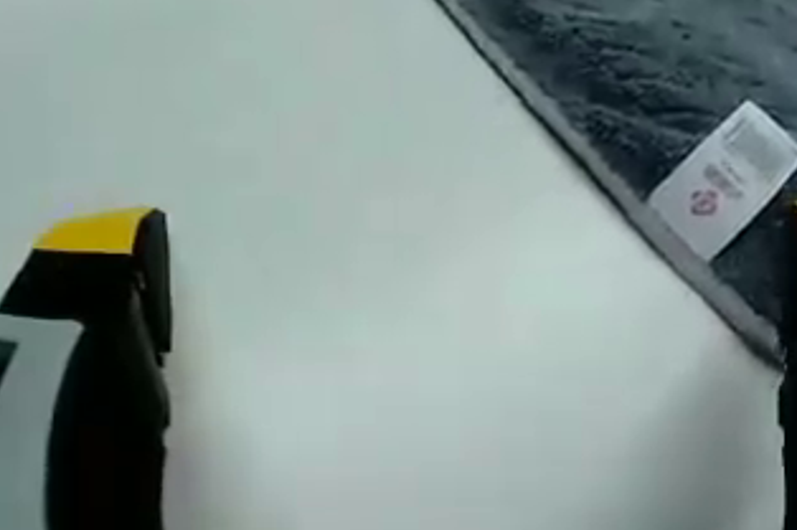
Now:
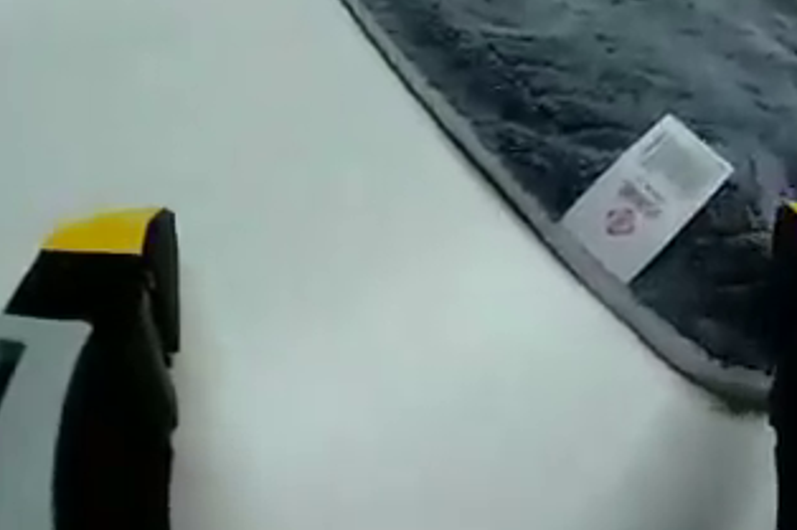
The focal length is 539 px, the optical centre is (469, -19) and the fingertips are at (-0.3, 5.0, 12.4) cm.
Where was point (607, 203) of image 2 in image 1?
[692, 185]
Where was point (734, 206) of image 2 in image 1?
out of view
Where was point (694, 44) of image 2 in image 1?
[761, 34]
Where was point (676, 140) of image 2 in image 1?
[755, 126]
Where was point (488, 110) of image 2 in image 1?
[575, 92]
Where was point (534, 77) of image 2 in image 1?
[618, 61]
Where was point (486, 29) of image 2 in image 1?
[569, 12]
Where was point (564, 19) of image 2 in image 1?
[641, 4]
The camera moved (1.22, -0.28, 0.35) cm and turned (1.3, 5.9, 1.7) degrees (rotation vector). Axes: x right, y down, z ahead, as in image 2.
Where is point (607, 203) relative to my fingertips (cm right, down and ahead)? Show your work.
Match in image 1: (692, 185)
Lens distortion: too large to triangulate
Estimated depth ≈ 15.0 cm
Right of the camera ≈ 4.2 cm
Down from the camera ≈ 6.8 cm
Offset = (right, down, depth) − fingertips = (4.2, 6.8, 15.0) − (-0.3, 5.0, 12.4) = (4.5, 1.8, 2.6) cm
Would the fingertips close on that exact spot? no
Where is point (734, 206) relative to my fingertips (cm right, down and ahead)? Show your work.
Match in image 1: out of view, so can't triangulate
Estimated depth ≈ 14.5 cm
Right of the camera ≈ 8.4 cm
Down from the camera ≈ 7.2 cm
Offset = (right, down, depth) − fingertips = (8.4, 7.2, 14.5) − (-0.3, 5.0, 12.4) = (8.7, 2.2, 2.1) cm
Would the fingertips close on that exact spot? no
